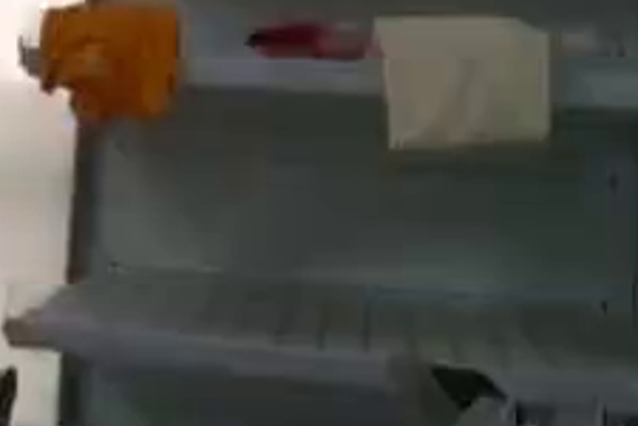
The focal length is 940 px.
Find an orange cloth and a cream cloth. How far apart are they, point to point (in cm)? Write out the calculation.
Orange cloth: at (109, 44), depth ~ 118.5 cm
Cream cloth: at (469, 89), depth ~ 111.9 cm
Gap in the image plane ~ 43.9 cm
Depth gap = 118.5 - 111.9 = 6.6 cm
Straight-line distance = sqrt(gap in the image plane**2 + depth gap**2) = sqrt(43.9**2 + 6.6**2) = 44.4 cm
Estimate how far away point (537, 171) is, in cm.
145.7
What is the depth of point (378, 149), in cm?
150.4
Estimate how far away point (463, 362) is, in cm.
115.0
